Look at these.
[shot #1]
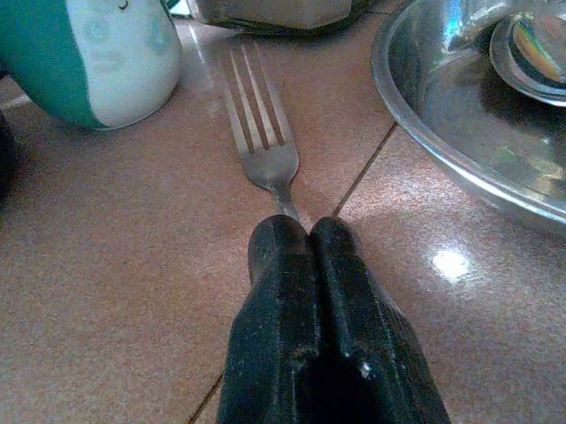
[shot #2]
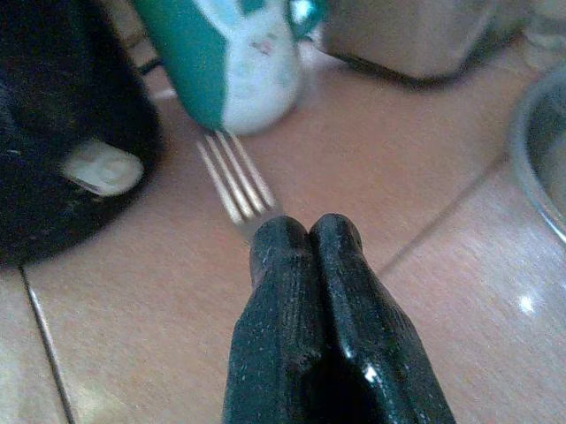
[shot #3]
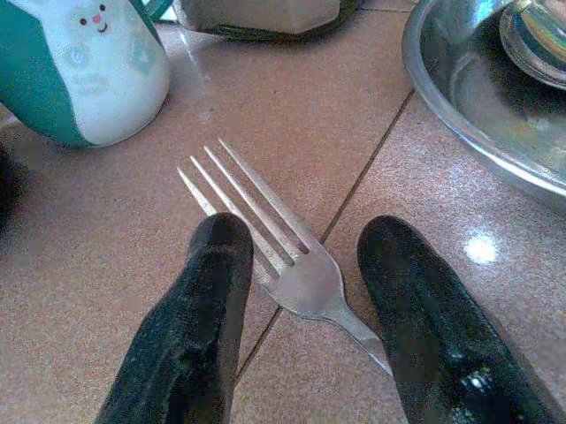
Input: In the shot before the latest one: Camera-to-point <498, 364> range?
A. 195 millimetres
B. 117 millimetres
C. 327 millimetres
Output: B.
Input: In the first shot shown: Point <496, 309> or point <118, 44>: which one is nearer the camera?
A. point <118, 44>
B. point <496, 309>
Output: B.
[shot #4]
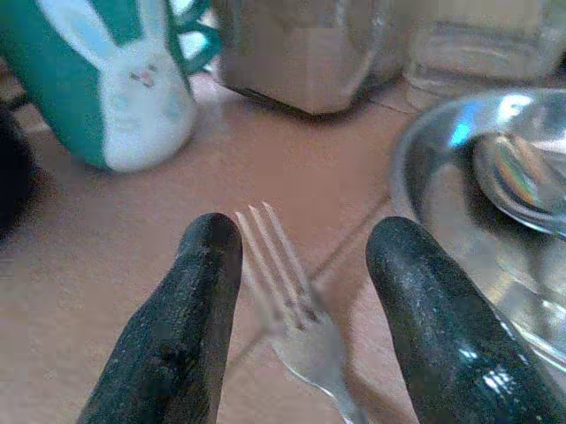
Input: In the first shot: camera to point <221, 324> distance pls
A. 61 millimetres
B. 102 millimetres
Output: B.
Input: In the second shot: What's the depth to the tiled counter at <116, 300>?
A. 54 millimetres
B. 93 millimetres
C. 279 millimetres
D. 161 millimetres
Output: D.
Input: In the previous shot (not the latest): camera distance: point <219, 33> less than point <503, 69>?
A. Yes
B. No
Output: B.
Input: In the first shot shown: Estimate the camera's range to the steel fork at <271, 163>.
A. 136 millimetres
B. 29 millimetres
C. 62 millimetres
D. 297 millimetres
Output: A.
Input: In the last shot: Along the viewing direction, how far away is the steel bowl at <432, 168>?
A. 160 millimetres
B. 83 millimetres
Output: A.
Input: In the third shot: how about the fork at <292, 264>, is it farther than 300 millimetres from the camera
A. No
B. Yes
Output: A.
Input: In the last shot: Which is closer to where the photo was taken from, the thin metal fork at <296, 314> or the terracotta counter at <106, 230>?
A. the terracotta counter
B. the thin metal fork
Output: B.
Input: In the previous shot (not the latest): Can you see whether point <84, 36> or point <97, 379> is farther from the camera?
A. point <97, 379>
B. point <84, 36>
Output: B.
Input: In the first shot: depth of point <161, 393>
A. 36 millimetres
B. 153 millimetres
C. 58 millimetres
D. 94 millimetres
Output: D.
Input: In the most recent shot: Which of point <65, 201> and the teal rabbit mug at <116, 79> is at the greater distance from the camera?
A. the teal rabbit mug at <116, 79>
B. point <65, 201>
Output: B.
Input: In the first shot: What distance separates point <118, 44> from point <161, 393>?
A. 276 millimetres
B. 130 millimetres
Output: B.
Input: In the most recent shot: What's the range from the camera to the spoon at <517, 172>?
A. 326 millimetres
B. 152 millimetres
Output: B.
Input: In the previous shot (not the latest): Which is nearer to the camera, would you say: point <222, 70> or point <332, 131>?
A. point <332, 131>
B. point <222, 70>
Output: A.
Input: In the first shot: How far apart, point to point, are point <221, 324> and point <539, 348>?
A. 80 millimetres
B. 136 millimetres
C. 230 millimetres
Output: A.
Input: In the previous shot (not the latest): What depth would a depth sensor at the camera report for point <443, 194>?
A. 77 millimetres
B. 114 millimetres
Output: B.
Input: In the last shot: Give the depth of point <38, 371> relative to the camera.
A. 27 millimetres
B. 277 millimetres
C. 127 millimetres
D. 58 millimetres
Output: C.
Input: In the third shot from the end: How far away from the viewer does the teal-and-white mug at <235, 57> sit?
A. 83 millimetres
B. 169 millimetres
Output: B.
